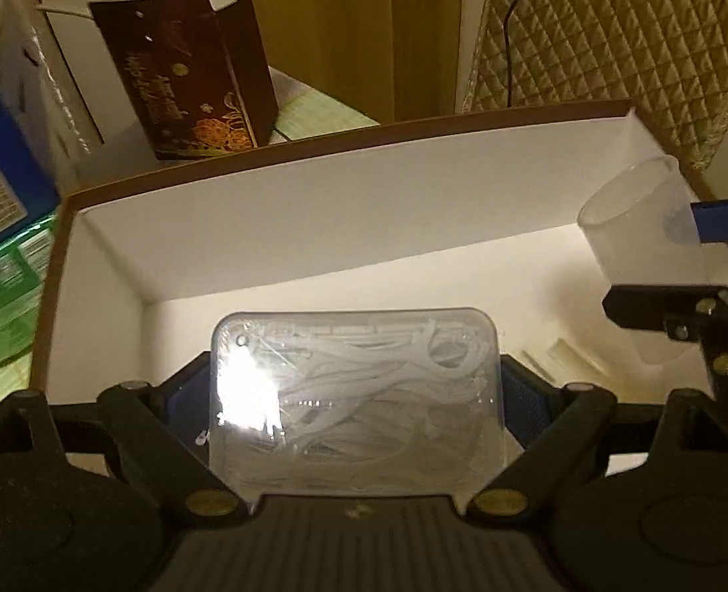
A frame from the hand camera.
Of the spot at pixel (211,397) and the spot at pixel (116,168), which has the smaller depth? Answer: spot at pixel (211,397)
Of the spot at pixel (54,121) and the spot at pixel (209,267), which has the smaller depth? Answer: spot at pixel (209,267)
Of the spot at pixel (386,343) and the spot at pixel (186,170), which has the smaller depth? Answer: spot at pixel (386,343)
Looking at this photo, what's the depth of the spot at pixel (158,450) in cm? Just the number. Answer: 7.5
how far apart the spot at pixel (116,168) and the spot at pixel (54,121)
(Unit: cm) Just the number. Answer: 7.9
